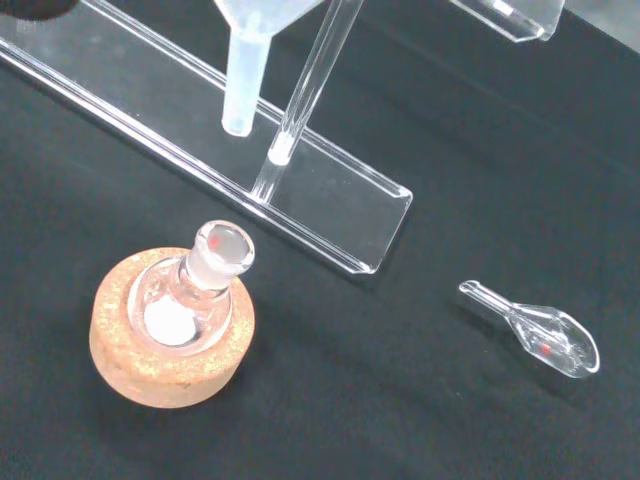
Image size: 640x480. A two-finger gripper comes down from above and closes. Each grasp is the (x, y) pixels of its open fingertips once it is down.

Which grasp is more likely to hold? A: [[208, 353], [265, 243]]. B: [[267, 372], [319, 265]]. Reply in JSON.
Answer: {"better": "A", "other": "misses"}

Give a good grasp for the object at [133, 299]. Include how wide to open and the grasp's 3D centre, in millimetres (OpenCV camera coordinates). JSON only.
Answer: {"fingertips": [[158, 236], [267, 300]], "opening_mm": 57, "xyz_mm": [-50, 13, 280]}

